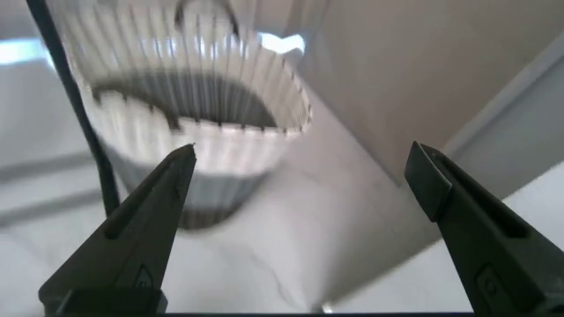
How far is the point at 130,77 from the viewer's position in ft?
2.297

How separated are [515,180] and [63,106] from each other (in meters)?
1.459

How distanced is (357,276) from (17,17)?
1.338 meters

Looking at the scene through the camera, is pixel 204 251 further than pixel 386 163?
No

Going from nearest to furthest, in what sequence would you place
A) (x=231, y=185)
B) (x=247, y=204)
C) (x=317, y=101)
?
1. (x=231, y=185)
2. (x=247, y=204)
3. (x=317, y=101)

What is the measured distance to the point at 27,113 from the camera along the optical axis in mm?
880

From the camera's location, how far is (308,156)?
3.529ft

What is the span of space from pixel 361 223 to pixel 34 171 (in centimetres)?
99.9

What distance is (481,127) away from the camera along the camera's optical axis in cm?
87.5

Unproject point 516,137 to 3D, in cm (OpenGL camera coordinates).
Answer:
(69.8, 6.3, -82.7)

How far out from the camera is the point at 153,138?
485 mm

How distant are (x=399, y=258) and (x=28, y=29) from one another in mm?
1431

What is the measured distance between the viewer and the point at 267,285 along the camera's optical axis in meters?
0.762

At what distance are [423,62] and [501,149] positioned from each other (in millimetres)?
365

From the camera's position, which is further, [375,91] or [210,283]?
[375,91]

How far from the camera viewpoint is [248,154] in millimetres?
524

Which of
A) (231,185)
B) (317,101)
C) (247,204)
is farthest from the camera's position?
(317,101)

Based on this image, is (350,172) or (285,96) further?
(350,172)

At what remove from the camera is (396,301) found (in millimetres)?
727

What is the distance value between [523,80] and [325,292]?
2.626ft

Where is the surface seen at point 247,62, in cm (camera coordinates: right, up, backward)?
(-7.9, 23.3, -68.2)

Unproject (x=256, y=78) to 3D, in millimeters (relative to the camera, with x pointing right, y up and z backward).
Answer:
(-59, 196, -695)

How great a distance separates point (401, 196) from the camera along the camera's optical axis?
107.3 cm
